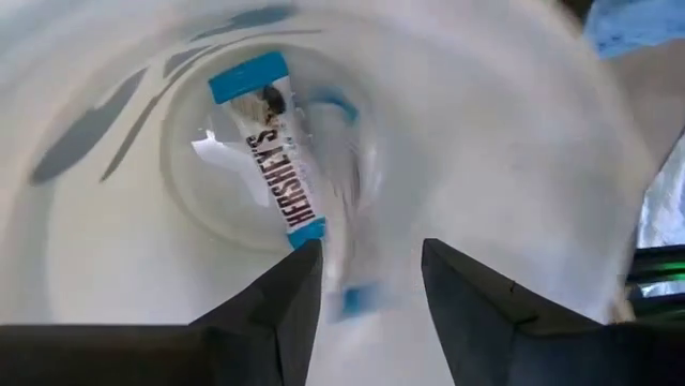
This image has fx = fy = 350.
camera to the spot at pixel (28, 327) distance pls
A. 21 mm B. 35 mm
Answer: B.
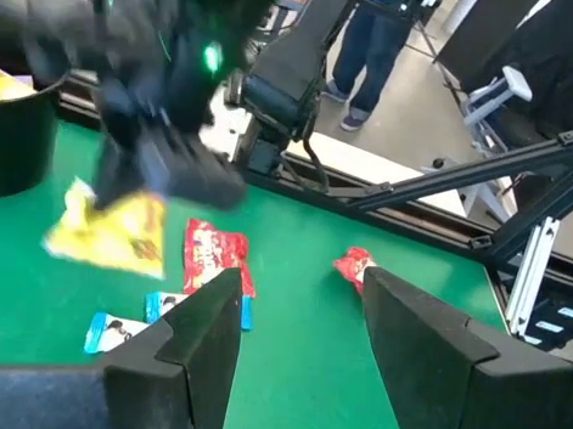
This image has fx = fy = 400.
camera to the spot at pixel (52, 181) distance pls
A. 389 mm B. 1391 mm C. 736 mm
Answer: A.
